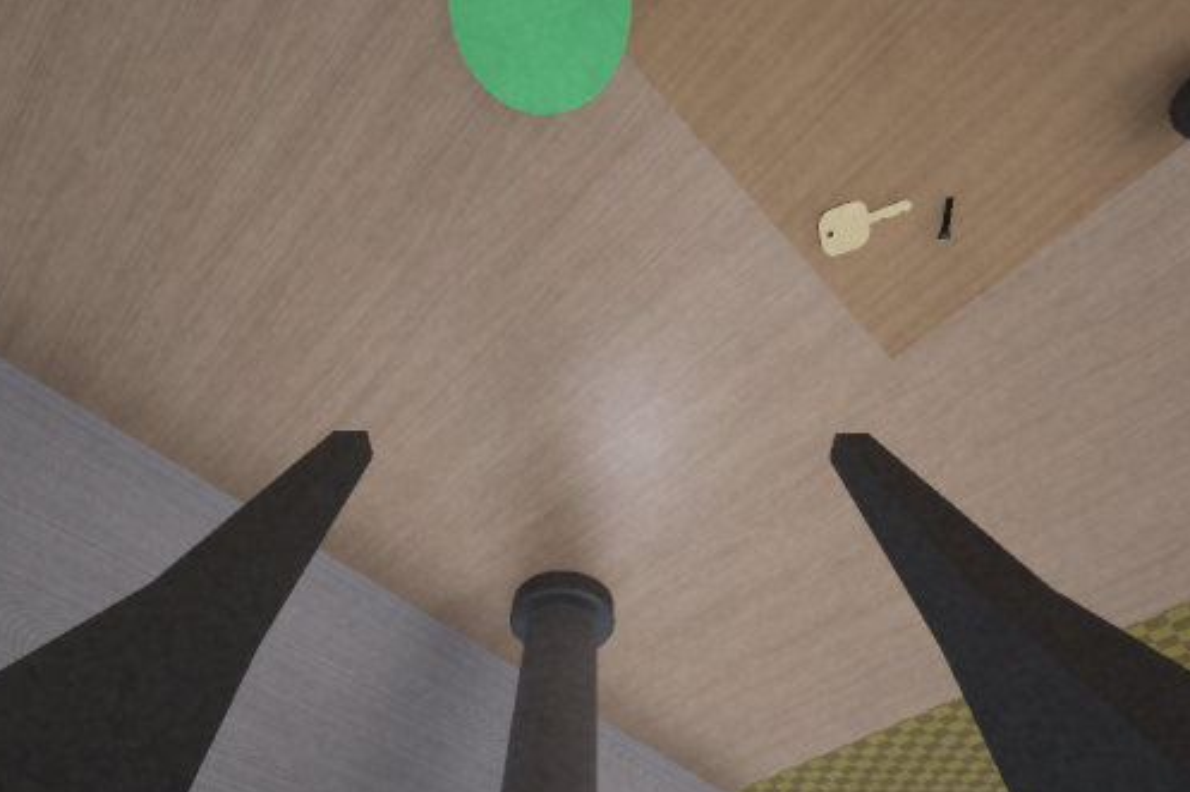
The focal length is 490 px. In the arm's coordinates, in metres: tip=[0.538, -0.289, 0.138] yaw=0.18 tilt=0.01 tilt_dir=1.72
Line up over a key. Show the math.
Key: pixel (851, 226)
Where the gripper would land: (601, 253)
Error right in the image ~ 0.141 m
Error up in the image ~ 0.017 m
Image right, in the arm's axes = (cos(yaw), sin(yaw)) = (cos(0.18), sin(0.18)) = (0.984, 0.179)
Image up, in the arm's axes = (-sin(yaw), cos(yaw)) = (-0.179, 0.984)
Move = error right * image right + error up * image up = 0.141 * (0.984, 0.179) + 0.017 * (-0.179, 0.984) = (0.136, 0.042) m
Target = tip + move = (0.538, -0.289) + (0.136, 0.042) = (0.674, -0.247) m
Length of the move = sqrt(0.136**2 + 0.042**2) = 0.142 m
Already lined up (within 0.02 m)? 0.142 >= 0.02, so no
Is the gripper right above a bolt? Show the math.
Bolt: pixel (946, 218)
Where the gripper would land: (601, 253)
Error right in the image ~ 0.194 m
Error up in the image ~ 0.022 m
Image right, in the arm's axes = (cos(yaw), sin(yaw)) = (cos(0.18), sin(0.18)) = (0.984, 0.179)
Image up, in the arm's axes = (-sin(yaw), cos(yaw)) = (-0.179, 0.984)
Move = error right * image right + error up * image up = 0.194 * (0.984, 0.179) + 0.022 * (-0.179, 0.984) = (0.187, 0.056) m
Target = tip + move = (0.538, -0.289) + (0.187, 0.056) = (0.725, -0.233) m
Length of the move = sqrt(0.187**2 + 0.056**2) = 0.195 m
Lined up (within 0.02 m)? 0.195 >= 0.02, so no
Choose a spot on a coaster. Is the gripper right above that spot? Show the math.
Coaster: pixel (539, 1)
Where the gripper would land: (601, 253)
Error right in the image ~ -0.030 m
Error up in the image ~ 0.118 m
Image right, in the arm's axes = (cos(yaw), sin(yaw)) = (cos(0.18), sin(0.18)) = (0.984, 0.179)
Image up, in the arm's axes = (-sin(yaw), cos(yaw)) = (-0.179, 0.984)
Move = error right * image right + error up * image up = -0.030 * (0.984, 0.179) + 0.118 * (-0.179, 0.984) = (-0.051, 0.111) m
Target = tip + move = (0.538, -0.289) + (-0.051, 0.111) = (0.487, -0.178) m
Length of the move = sqrt((-0.051)**2 + 0.111**2) = 0.122 m
Lined up (within 0.02 m)? 0.122 >= 0.02, so no
